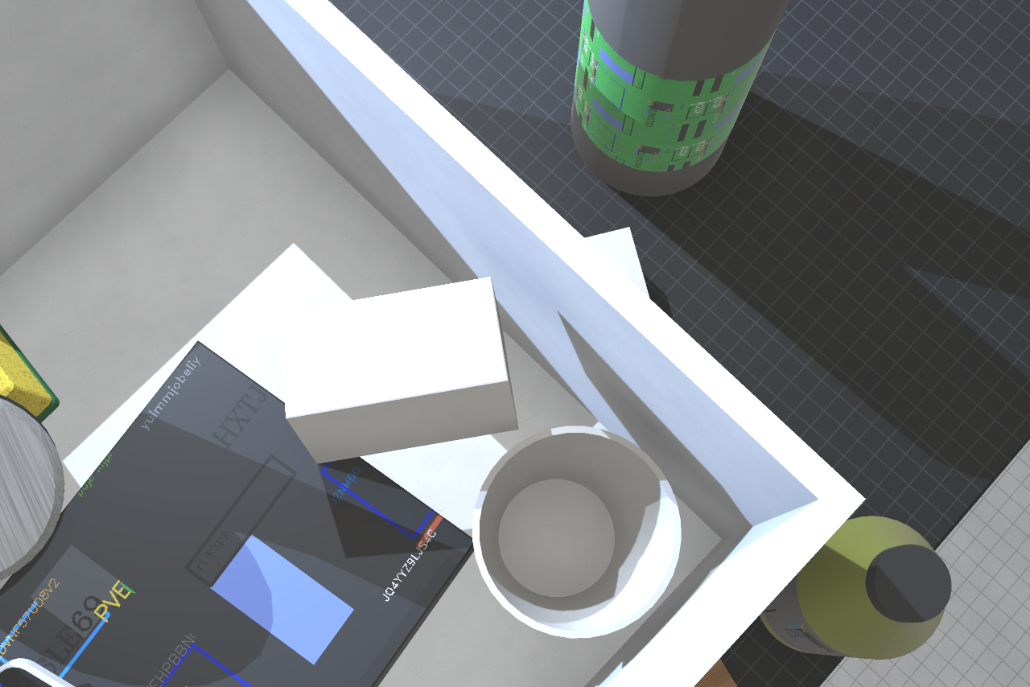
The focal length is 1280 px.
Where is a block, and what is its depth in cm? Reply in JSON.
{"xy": [397, 371], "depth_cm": 51.8}
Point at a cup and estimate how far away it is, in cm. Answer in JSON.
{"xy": [576, 532], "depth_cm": 63.1}
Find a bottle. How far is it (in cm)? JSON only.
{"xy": [863, 594], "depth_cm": 51.7}
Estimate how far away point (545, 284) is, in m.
0.528
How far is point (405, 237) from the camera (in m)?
0.702
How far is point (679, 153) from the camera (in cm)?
64.7
